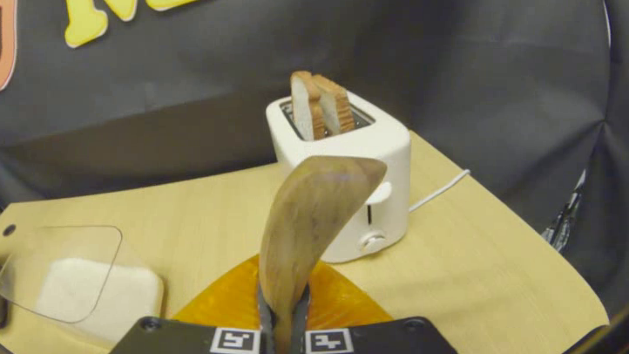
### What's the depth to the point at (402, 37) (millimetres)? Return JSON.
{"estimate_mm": 393}

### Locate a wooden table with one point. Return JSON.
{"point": [493, 300]}

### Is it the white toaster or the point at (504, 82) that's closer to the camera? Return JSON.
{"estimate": "white toaster"}

